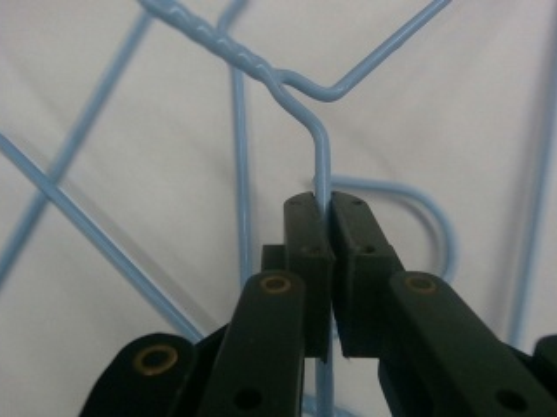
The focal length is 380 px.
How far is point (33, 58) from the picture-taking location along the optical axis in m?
0.17

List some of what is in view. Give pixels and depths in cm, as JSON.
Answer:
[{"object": "white worktop", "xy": [126, 96], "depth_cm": 16.5}]

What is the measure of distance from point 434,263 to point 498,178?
0.159ft

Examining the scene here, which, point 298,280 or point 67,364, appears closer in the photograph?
point 298,280

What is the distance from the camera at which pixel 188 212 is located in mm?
153

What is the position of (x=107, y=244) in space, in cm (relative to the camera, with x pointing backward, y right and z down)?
(-14.8, -6.7, 1.4)

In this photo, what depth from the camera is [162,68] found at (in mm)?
169

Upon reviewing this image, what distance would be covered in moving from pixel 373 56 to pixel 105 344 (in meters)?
0.17

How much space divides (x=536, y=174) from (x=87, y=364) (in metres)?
0.20

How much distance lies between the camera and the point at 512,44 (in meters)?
0.18

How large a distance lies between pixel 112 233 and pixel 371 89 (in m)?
0.13

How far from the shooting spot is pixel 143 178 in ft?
0.51

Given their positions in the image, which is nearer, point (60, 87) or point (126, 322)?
point (126, 322)

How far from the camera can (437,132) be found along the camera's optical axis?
164 millimetres

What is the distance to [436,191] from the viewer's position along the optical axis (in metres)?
0.16

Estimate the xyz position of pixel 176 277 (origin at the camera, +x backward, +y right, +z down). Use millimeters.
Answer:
(-146, -39, 26)

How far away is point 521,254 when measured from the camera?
151mm

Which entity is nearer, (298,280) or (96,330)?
(298,280)
